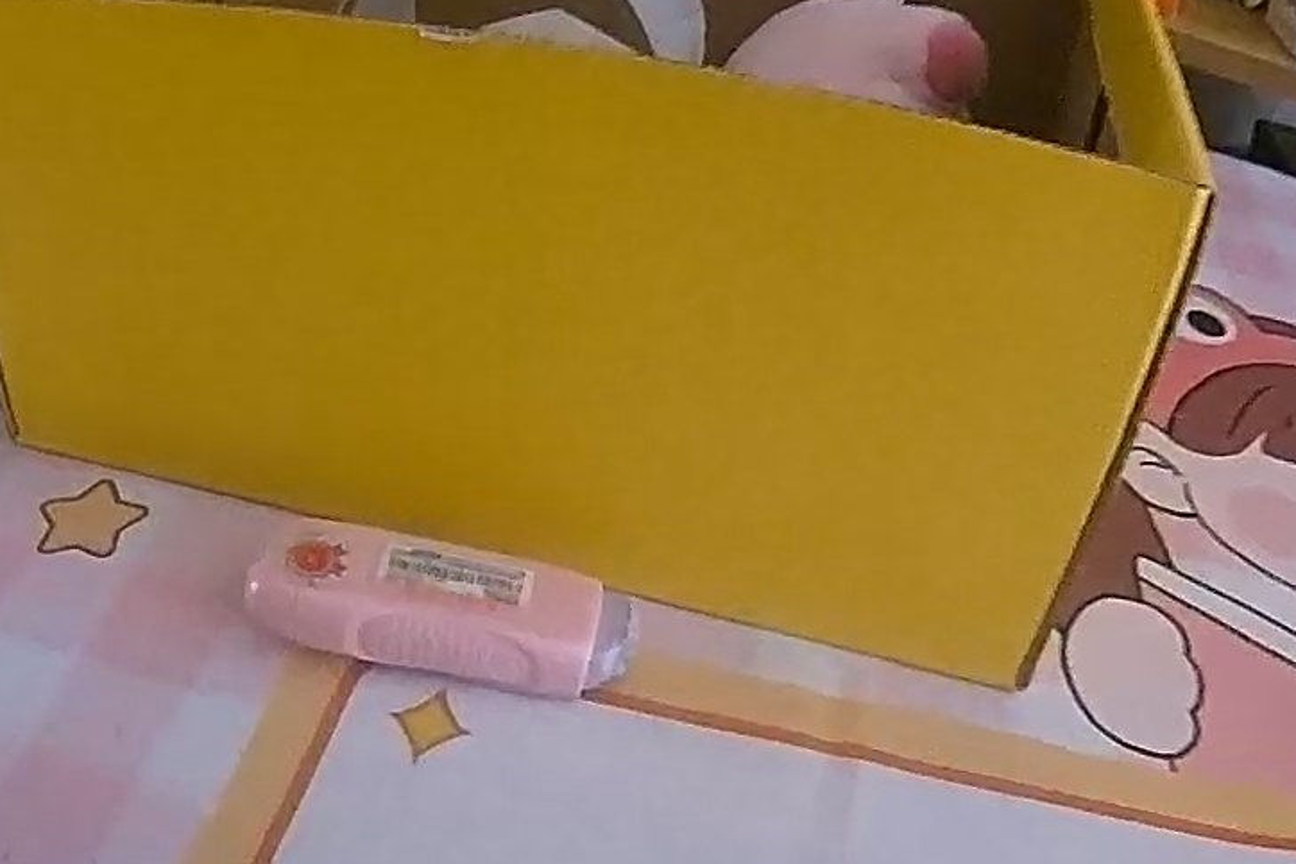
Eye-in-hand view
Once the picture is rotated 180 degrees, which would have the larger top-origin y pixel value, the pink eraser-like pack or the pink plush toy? the pink plush toy
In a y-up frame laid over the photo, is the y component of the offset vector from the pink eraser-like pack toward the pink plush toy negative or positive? positive
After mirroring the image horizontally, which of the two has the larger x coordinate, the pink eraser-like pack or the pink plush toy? the pink eraser-like pack
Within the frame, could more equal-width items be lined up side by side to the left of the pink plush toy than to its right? yes
